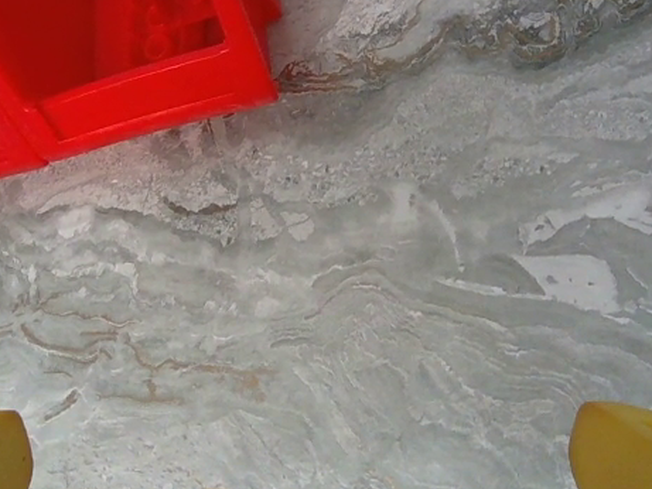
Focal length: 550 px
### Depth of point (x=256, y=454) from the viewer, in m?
0.233 m.

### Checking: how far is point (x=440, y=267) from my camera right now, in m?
0.222 m.

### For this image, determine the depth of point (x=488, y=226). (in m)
0.219 m.

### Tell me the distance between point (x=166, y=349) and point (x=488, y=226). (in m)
0.152 m.

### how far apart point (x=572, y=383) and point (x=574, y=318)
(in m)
0.023 m.

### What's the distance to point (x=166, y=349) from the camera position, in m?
0.254 m.

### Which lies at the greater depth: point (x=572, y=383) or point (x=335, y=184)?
Point (x=335, y=184).

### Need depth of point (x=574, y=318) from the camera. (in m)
0.205 m.

